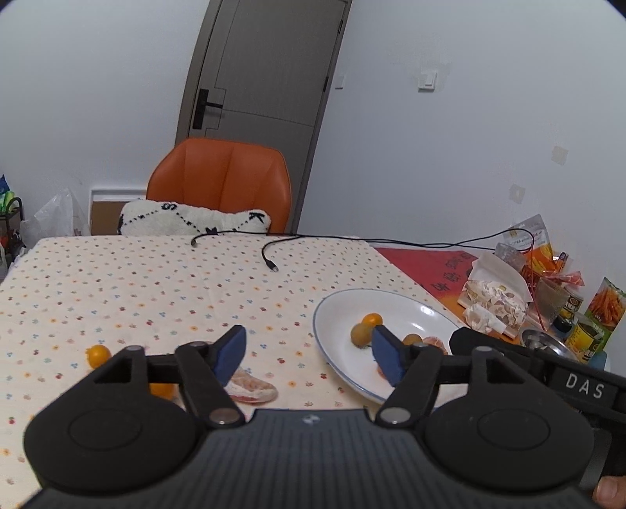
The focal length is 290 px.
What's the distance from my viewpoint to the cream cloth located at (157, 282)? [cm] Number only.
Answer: 35.4
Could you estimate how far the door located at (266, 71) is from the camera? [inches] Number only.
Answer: 56.0
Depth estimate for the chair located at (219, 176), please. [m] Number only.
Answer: 0.898
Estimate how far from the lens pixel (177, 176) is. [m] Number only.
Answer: 0.832
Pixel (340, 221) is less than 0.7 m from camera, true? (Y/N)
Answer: N
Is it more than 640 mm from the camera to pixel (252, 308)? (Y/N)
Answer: N
